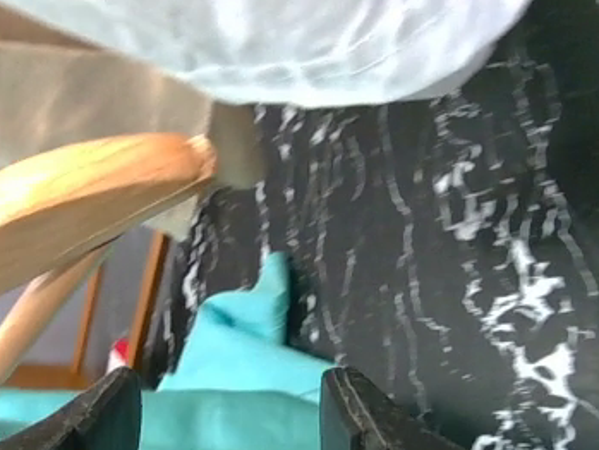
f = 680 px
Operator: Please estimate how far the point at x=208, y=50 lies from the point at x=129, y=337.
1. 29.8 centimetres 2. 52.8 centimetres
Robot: 2. 52.8 centimetres
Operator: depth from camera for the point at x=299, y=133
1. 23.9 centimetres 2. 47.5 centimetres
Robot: 2. 47.5 centimetres
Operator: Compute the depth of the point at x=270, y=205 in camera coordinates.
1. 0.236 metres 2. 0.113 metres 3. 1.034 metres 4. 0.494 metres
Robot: 4. 0.494 metres
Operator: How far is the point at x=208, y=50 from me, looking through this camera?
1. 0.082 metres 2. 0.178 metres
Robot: 2. 0.178 metres
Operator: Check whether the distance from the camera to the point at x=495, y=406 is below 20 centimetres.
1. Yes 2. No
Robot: 2. No
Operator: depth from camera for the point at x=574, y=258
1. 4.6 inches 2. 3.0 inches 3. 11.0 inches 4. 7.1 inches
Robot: 3. 11.0 inches
